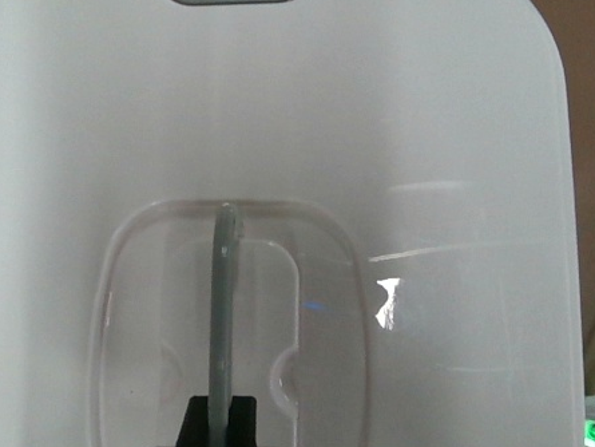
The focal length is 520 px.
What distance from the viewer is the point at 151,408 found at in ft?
0.614

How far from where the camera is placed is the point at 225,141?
195 mm

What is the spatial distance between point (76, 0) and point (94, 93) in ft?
0.108

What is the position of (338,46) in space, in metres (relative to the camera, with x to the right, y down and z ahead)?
(0.015, -0.064, 0.191)

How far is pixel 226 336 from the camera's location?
153 mm

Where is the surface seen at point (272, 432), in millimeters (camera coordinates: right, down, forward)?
(-10, 77, 188)

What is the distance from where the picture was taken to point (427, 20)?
7.41 inches

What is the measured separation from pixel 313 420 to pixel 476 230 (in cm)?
8.9

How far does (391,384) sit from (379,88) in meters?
0.106

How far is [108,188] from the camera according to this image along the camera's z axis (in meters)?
0.193

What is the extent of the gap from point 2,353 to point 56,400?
0.026 meters

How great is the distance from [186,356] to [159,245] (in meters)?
0.043

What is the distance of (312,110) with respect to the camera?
193mm

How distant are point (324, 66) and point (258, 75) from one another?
0.96 inches

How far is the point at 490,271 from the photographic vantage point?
18.3 cm

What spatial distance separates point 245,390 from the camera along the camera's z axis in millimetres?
190

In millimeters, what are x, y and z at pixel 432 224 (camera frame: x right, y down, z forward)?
(48, 0, 189)

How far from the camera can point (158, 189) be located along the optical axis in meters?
0.196
